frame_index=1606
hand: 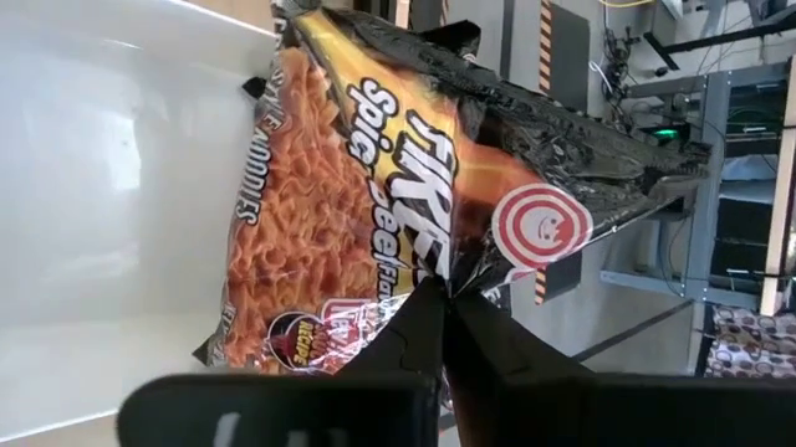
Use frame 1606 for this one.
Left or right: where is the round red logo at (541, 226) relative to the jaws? Right
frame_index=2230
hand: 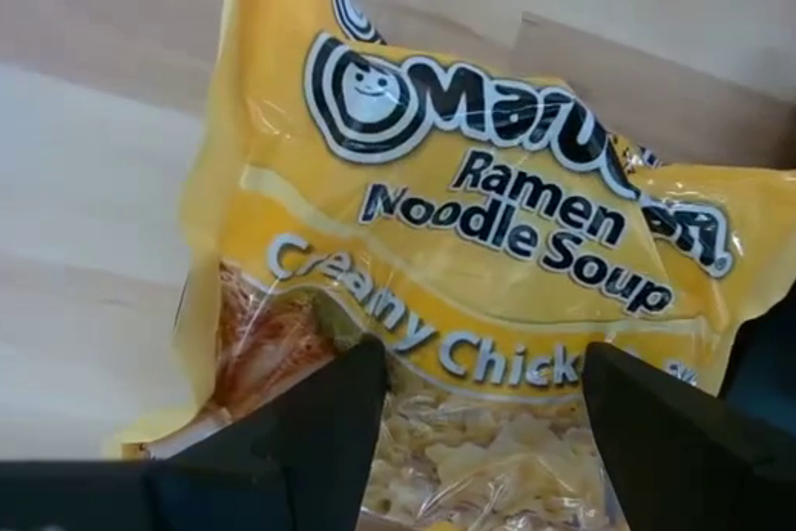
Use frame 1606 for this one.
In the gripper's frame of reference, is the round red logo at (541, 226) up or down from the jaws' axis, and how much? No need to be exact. 22 mm up
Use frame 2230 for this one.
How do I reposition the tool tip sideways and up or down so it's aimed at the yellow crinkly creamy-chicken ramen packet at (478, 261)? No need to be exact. 3 mm to the left / 24 mm up
